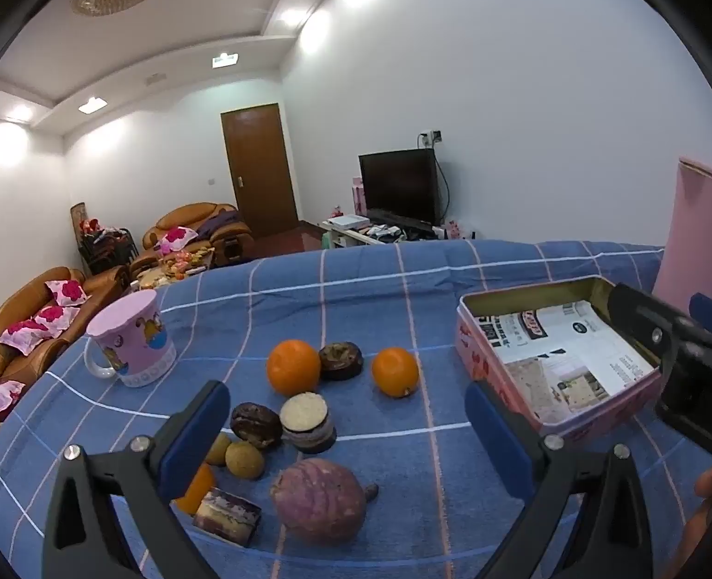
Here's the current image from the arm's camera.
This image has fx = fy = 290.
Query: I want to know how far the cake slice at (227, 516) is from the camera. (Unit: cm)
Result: That's 10.1 cm.
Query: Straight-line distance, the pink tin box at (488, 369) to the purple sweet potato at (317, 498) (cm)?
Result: ~13.8 cm
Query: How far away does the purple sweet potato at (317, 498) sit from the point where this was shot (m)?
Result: I'd estimate 0.099 m.
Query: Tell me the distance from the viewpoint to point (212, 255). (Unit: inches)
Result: About 82.0 in from the camera.
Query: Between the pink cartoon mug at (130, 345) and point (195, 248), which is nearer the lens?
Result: Going with the pink cartoon mug at (130, 345).
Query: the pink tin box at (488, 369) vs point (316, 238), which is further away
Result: Point (316, 238) lies farther out.
